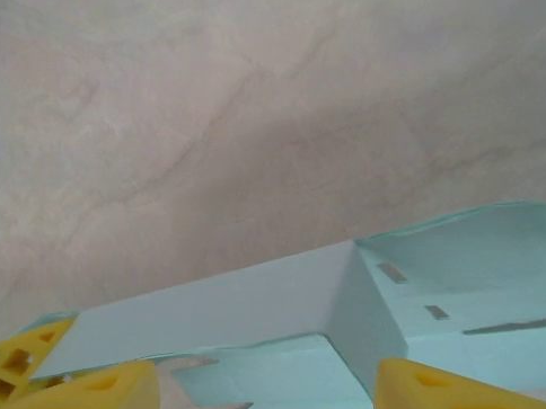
Of the spot at pixel (50, 295) and the spot at pixel (244, 231), which sits deeper in the scene? -> the spot at pixel (50, 295)
What's the z-distance of the spot at pixel (160, 184) from the camera? Roughly is fine. -> 36 centimeters
Quick one: depth of the spot at pixel (64, 396)? Roughly is fine. -> 7 centimeters
Which is nearest the camera out of the spot at pixel (194, 240) and the spot at pixel (86, 131)? -> the spot at pixel (194, 240)
What's the distance between the spot at pixel (105, 185) and the spot at pixel (194, 240)? Roughly is fine. -> 13 centimeters
What depth would a depth sensor at the camera report for the spot at pixel (105, 185)? Roughly is fine. -> 41 centimeters
Taking depth into account, what's the distance between the spot at pixel (64, 396) and the spot at pixel (160, 184)? Roughly is fine. -> 30 centimeters
Can you measure the spot at pixel (244, 231) to the spot at pixel (86, 131)? Roughly is fine. -> 23 centimeters
